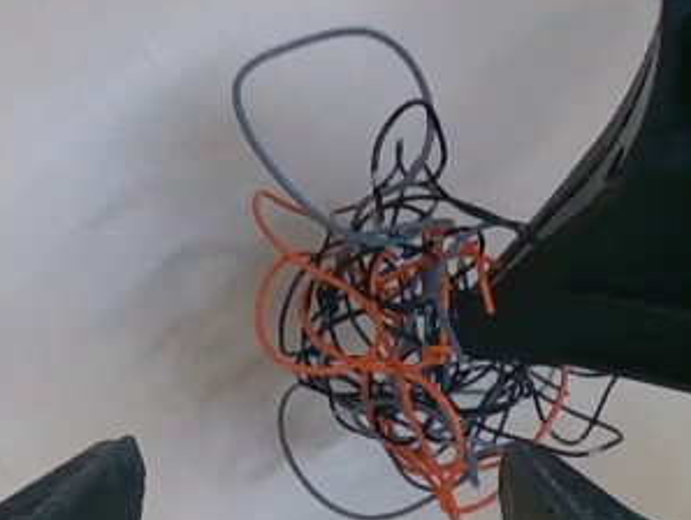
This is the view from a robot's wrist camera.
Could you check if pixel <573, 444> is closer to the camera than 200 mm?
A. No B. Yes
A

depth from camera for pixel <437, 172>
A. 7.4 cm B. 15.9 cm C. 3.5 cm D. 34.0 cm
D

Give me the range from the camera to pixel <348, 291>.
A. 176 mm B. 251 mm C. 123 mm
B

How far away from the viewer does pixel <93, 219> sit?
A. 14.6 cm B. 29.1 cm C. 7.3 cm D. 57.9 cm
B

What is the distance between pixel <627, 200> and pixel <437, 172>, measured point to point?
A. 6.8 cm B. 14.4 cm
B

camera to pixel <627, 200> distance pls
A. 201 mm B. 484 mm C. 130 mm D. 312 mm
A

